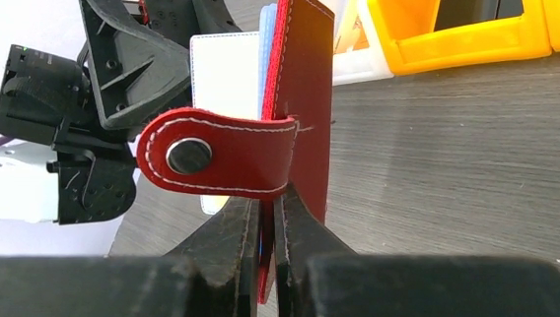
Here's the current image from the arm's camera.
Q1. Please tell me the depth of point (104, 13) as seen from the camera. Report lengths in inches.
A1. 9.9 inches

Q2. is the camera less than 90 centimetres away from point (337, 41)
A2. yes

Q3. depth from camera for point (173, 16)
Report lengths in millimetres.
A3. 304 millimetres

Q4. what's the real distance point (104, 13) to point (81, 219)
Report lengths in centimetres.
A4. 19.4 centimetres

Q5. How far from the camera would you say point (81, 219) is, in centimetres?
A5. 36.8 centimetres

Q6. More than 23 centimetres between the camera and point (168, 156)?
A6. no

